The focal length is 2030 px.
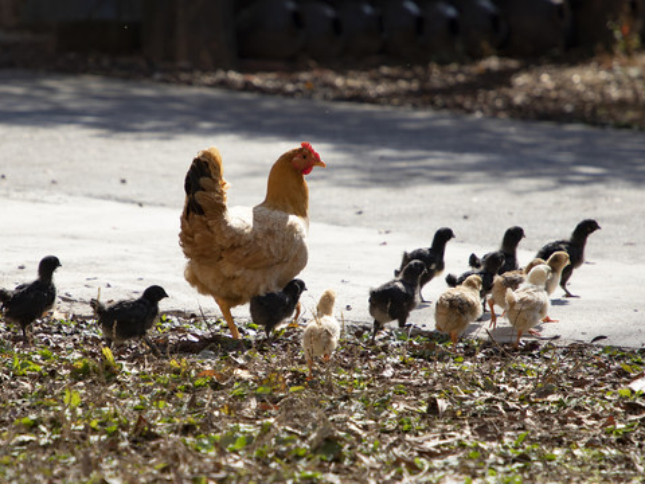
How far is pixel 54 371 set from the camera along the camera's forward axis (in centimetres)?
1067

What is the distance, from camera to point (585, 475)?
837cm

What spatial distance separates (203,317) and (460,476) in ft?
14.9

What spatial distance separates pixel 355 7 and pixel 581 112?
33.9ft

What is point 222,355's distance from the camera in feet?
37.9

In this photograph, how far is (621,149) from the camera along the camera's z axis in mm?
26357

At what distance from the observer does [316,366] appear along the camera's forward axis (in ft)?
36.0

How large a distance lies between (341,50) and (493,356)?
29198 millimetres

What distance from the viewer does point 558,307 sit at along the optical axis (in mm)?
13871

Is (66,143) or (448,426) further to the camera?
(66,143)

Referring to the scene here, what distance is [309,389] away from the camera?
10226mm

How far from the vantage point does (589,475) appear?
839 centimetres

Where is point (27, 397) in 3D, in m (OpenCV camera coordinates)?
(-1.43, 0.75, 9.83)

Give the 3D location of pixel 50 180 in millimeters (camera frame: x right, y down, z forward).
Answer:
(-2801, -629, 20918)

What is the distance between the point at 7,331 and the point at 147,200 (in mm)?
7400

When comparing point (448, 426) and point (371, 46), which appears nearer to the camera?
point (448, 426)

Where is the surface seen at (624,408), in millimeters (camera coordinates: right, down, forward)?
(1474, 811, 9948)

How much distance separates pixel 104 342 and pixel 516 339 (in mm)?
2491

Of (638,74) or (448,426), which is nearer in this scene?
(448,426)

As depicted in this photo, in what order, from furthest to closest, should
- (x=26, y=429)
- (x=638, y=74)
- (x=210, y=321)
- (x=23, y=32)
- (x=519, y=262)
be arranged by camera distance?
(x=23, y=32) > (x=638, y=74) > (x=519, y=262) > (x=210, y=321) > (x=26, y=429)

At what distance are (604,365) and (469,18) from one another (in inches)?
1214

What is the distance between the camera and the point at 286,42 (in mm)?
39215

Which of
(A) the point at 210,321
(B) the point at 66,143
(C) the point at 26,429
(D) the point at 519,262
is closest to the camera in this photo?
(C) the point at 26,429
